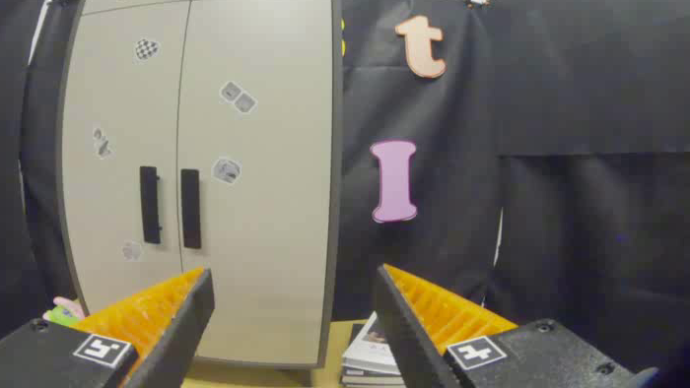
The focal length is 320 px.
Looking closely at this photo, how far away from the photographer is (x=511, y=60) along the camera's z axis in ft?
3.303

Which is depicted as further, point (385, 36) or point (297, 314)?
point (385, 36)

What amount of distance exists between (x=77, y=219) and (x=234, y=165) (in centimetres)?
34.5

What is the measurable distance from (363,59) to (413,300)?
1088 millimetres

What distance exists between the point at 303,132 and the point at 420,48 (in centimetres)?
84.4

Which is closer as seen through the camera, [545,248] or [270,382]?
[270,382]

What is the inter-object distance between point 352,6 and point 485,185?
931 mm

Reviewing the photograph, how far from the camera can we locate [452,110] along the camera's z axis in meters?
1.109

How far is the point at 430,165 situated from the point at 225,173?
32.07 inches

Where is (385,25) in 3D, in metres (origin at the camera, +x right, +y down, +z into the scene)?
(0.182, -0.711, 1.034)

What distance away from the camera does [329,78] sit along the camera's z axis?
0.475 m

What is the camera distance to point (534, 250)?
1.009 m

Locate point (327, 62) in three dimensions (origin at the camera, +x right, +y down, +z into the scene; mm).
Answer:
(-23, -240, 471)

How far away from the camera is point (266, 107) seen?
0.469 meters

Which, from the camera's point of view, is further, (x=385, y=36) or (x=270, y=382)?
(x=385, y=36)

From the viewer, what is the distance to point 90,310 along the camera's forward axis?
0.481 meters

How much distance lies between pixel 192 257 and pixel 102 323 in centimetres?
45.5

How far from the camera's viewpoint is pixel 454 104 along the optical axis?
1109 mm

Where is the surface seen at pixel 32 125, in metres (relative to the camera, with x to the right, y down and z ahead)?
(-1.161, -0.242, 0.718)

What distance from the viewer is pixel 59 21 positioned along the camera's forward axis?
670 millimetres

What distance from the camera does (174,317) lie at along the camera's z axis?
0.099 metres
